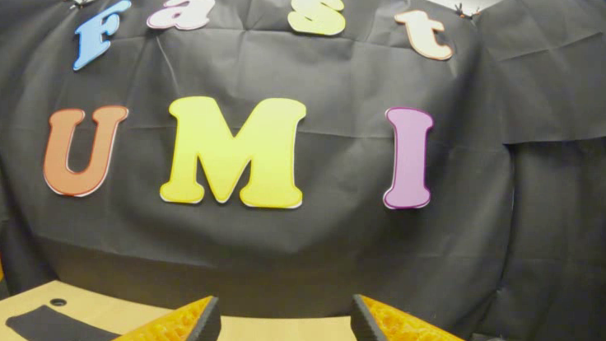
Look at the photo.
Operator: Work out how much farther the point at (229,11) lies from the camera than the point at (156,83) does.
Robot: 104 millimetres
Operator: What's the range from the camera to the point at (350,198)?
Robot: 655 millimetres
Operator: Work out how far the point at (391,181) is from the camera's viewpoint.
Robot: 688 millimetres
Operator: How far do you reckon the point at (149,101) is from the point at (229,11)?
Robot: 454 millimetres
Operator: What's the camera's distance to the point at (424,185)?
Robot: 715 millimetres
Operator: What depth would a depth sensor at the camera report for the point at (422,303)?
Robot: 682 millimetres
